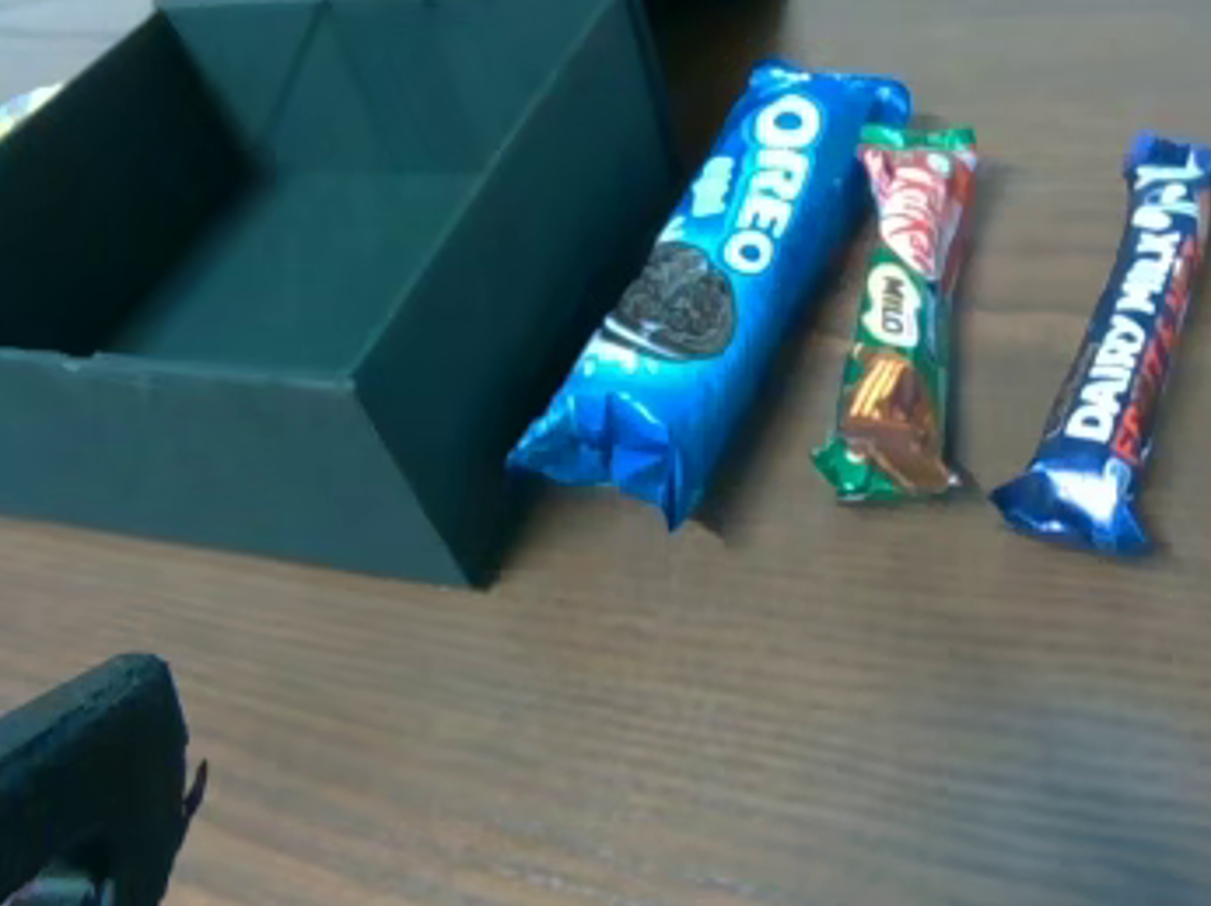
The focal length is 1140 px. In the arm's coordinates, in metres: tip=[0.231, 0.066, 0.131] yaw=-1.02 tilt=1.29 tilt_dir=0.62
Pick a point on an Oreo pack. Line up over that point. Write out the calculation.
Oreo pack: pixel (635, 425)
Where the gripper would land: below the image
Gap right in the image ≈ -0.043 m
Gap up in the image ≈ 0.142 m
Image right, in the arm's axes = (cos(yaw), sin(yaw)) = (cos(-1.02), sin(-1.02)) = (0.523, -0.852)
Image up, in the arm's axes = (-sin(yaw), cos(yaw)) = (0.852, 0.523)
Move = gap right × image right + gap up × image up = -0.043 × (0.523, -0.852) + 0.142 × (0.852, 0.523) = (0.098, 0.111) m
New position = tip + move = (0.231, 0.066) + (0.098, 0.111) = (0.329, 0.177) m
Length of the move = √(0.098² + 0.111²) = 0.148 m
Already lined up (within 0.02 m)? 0.148 ≥ 0.02, so no
